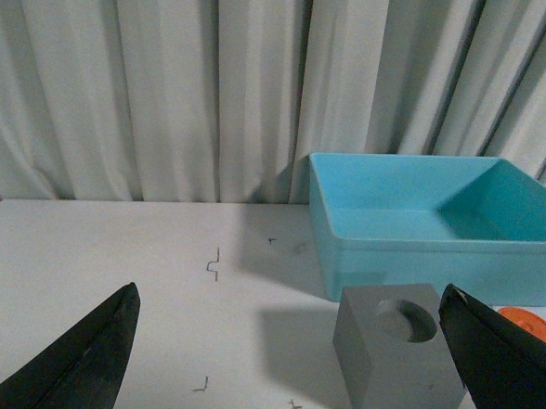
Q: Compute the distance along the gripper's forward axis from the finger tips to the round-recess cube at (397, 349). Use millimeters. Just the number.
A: 125
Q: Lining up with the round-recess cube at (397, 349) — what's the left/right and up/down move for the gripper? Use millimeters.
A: 113 to the right / 178 down
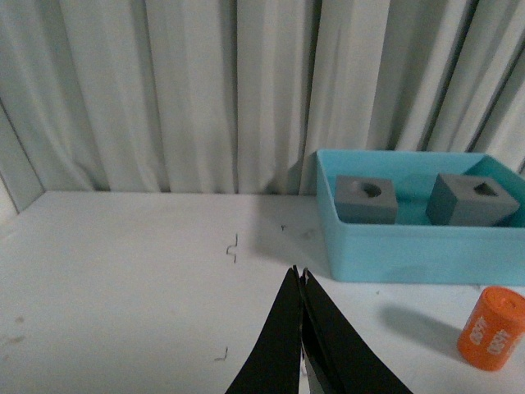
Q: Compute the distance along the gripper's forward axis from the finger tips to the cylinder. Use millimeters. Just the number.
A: 140
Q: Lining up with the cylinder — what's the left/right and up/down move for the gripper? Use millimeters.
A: 221 to the right / 203 down
